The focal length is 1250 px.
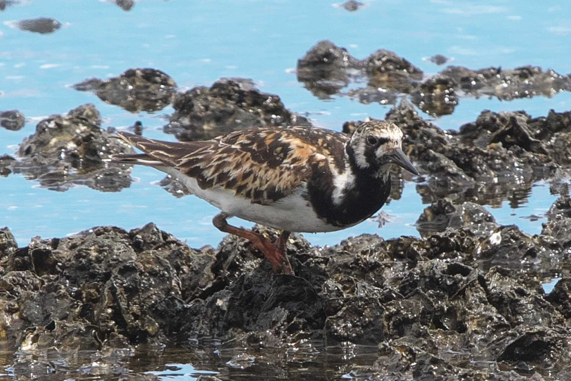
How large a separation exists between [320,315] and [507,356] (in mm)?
1515

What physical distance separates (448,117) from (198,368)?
8026mm

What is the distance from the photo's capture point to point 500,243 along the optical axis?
11.0m

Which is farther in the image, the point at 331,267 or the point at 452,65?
the point at 452,65

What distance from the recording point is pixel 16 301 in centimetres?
937

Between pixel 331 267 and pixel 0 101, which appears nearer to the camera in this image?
pixel 331 267

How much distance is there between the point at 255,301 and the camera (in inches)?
380

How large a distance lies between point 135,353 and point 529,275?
352 centimetres

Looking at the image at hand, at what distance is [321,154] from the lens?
9.58m

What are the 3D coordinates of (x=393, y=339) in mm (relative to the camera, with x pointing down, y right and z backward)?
(1108, 802, -9281)

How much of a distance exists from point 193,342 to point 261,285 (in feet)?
2.25

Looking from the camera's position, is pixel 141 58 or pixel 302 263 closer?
pixel 302 263

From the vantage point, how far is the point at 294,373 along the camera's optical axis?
29.1ft

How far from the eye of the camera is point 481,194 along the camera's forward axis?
527 inches

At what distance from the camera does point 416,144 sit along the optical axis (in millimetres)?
14121

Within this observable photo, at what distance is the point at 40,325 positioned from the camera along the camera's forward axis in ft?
30.5

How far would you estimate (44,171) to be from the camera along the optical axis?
14.0 meters

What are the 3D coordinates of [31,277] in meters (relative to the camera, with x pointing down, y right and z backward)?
(0.67, -1.96, -9.63)

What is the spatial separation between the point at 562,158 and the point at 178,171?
5437 millimetres

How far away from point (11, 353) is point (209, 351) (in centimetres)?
145

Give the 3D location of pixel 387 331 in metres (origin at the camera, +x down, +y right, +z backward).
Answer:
(1.05, 0.75, -9.30)
